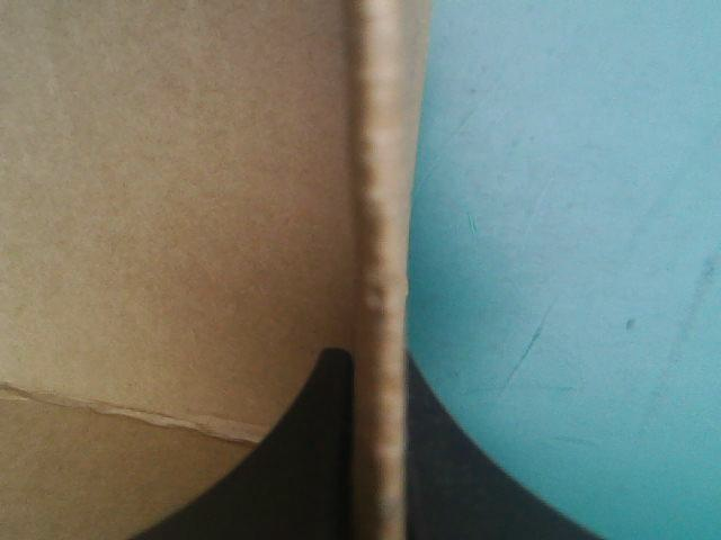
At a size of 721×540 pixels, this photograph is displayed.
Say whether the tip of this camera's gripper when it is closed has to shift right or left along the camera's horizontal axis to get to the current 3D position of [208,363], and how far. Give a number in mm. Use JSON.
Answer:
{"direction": "left", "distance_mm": 51}

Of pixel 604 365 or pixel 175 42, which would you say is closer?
pixel 175 42

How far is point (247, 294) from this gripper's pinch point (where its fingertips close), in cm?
7.0

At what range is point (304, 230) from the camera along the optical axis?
17.4cm

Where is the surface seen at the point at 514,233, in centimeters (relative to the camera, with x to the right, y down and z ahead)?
(6.5, -0.4, 23.4)

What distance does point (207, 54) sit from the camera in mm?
164

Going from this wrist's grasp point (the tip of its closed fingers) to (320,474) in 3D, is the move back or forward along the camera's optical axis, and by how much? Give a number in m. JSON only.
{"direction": "back", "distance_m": 0.049}

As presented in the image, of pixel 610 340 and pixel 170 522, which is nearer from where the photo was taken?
pixel 170 522

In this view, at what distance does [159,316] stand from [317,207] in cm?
6.4

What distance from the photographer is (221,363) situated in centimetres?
18.5

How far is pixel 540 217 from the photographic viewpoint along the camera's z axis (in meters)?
0.233

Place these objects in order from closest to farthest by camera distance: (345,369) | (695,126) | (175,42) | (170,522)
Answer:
(170,522) < (345,369) < (175,42) < (695,126)

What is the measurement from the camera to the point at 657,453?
0.764 ft

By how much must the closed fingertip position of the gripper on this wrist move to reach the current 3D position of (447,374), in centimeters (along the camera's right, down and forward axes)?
(3.6, 2.4, 11.6)

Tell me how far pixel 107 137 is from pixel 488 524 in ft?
0.513

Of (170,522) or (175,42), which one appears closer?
(170,522)

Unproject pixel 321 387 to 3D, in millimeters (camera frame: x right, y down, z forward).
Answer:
(-7, 26, 99)

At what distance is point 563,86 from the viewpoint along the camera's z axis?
9.06 inches

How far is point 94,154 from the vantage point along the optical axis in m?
0.173

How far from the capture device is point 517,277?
0.235 meters

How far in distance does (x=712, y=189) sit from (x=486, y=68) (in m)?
0.104

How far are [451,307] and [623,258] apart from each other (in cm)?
7.3

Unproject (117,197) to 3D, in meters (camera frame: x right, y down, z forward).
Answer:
(-0.076, -0.015, 0.175)

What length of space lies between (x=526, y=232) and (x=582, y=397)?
0.073 m

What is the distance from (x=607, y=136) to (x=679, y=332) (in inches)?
3.37

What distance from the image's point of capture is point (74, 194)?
17.6 cm

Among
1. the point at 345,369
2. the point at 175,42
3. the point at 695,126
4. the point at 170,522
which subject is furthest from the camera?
the point at 695,126
